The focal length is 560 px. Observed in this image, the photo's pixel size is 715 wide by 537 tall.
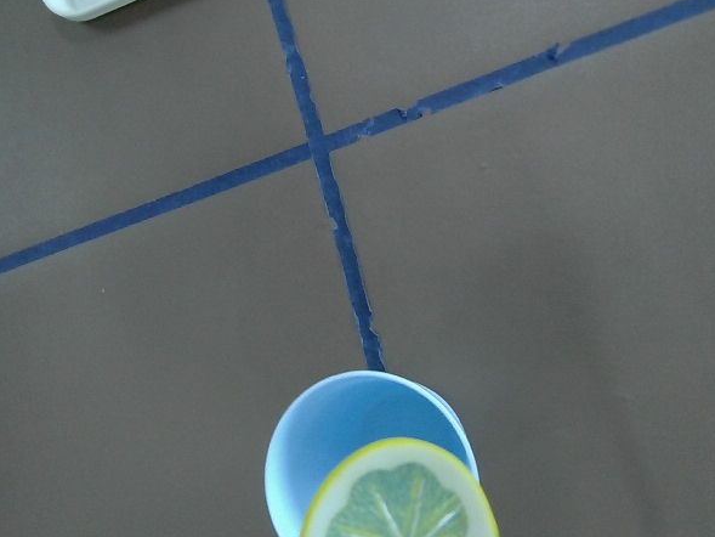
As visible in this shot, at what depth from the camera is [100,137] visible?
344 mm

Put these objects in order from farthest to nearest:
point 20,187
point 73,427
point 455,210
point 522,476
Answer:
1. point 20,187
2. point 73,427
3. point 455,210
4. point 522,476

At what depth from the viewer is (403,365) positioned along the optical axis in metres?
0.281

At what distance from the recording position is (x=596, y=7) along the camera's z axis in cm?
27.8

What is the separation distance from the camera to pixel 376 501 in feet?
0.424

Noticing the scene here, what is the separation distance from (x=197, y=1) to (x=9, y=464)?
11.87 inches

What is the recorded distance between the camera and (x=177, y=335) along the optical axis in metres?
0.315

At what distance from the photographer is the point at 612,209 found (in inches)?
10.44

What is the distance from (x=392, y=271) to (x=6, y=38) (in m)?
0.312

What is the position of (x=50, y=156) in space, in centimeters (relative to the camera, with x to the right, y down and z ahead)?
(-19.4, -7.1, 35.2)

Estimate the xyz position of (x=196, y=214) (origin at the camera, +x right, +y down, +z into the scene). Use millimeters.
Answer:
(-93, -31, 321)

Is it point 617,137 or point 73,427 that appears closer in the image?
point 617,137

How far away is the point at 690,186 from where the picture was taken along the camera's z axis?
25.8cm

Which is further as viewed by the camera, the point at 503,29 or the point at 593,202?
the point at 503,29

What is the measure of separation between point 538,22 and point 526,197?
90 mm

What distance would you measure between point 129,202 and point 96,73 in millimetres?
90

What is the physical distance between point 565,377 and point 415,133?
0.464ft

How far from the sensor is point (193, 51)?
13.14 inches

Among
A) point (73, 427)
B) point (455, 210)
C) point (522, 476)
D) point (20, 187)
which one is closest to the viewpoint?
point (522, 476)

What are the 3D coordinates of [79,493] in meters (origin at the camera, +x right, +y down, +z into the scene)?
(-0.160, 0.129, 0.320)

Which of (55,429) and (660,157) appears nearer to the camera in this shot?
(660,157)

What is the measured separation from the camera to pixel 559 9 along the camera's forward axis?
0.282m

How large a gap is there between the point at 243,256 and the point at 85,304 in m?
0.105
